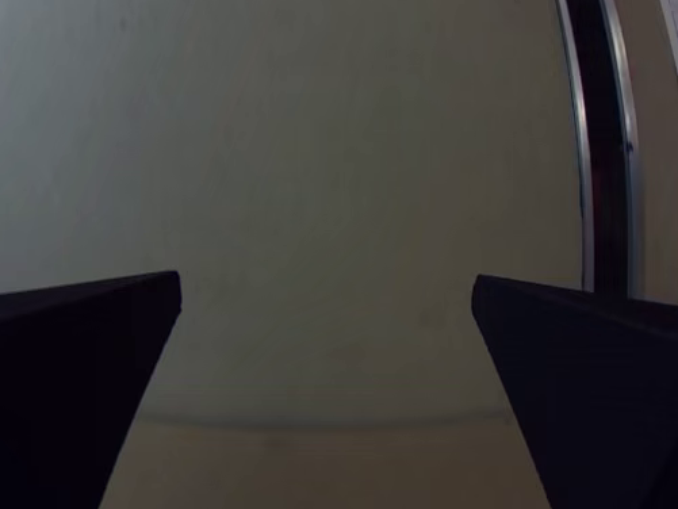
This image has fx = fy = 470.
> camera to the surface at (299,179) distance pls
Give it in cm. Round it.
Roughly 58 centimetres.
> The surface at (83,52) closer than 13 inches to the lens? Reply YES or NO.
NO.
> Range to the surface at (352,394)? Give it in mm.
Roughly 593 millimetres.
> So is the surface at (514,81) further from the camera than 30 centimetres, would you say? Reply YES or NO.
YES.
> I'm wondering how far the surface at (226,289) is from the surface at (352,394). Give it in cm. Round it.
Roughly 21 centimetres.
